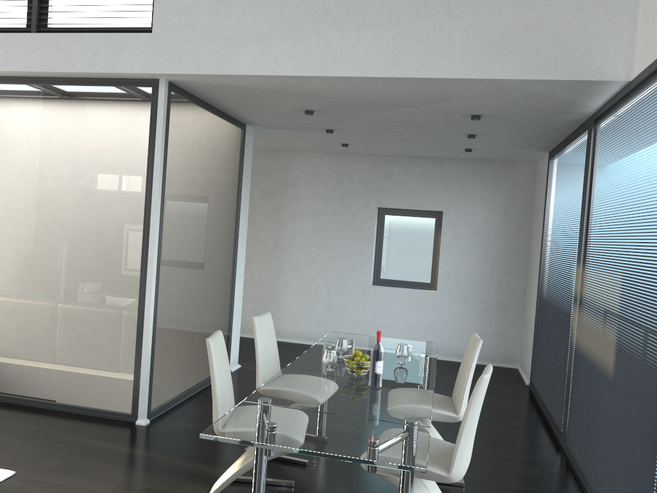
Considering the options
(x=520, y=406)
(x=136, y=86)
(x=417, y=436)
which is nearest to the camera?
(x=417, y=436)

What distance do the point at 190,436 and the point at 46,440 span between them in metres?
1.00

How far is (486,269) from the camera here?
7.55m

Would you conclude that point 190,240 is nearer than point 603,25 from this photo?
No

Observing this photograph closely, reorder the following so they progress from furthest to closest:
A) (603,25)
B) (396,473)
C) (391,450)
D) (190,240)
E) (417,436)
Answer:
(190,240) > (603,25) > (396,473) > (417,436) > (391,450)

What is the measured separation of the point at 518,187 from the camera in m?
7.45

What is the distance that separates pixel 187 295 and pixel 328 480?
2148mm

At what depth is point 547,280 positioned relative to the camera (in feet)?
19.7

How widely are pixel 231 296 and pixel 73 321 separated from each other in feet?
6.08

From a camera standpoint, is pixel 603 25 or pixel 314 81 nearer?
pixel 603 25

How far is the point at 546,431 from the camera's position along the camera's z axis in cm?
502

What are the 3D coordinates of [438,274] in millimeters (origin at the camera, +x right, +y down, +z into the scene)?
(1484, 376, 7673)

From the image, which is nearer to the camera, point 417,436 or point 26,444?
point 417,436

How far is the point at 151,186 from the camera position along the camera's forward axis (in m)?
4.43

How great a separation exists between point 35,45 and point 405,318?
211 inches

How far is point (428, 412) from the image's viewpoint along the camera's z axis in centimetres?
290

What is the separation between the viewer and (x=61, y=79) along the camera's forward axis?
4585mm

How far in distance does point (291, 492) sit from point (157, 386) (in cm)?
169

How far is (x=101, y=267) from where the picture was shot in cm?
454

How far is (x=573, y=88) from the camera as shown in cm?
384

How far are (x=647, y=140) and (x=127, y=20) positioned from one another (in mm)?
3801

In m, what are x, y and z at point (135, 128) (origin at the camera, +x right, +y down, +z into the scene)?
(-1.51, -0.93, 4.46)

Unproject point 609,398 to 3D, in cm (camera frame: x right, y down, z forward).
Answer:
(172, 93, 349)
